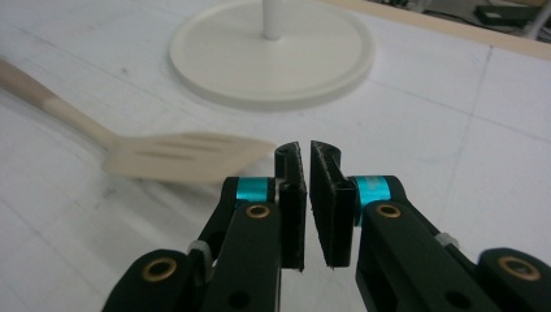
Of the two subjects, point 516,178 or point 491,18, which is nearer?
point 516,178

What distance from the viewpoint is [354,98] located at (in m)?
0.245

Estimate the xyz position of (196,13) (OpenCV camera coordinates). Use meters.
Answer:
(-0.098, -0.178, 0.353)

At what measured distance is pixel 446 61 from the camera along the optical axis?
0.924ft

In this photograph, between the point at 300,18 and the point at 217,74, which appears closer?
the point at 217,74

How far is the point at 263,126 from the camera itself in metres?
0.223

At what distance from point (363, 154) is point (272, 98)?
0.274 ft

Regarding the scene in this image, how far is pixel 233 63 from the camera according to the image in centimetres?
26.2

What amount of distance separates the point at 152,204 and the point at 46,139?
11.3 centimetres

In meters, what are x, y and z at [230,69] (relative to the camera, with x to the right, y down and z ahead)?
(-0.040, -0.078, 0.256)

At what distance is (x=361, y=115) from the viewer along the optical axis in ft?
0.759

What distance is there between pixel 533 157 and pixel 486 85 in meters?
0.087

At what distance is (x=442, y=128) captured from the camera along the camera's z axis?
0.221 metres

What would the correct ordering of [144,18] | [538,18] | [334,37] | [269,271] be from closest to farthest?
[269,271] → [334,37] → [144,18] → [538,18]

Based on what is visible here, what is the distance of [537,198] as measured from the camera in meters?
0.180

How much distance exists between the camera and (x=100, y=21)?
0.342m

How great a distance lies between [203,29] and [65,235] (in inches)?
9.30
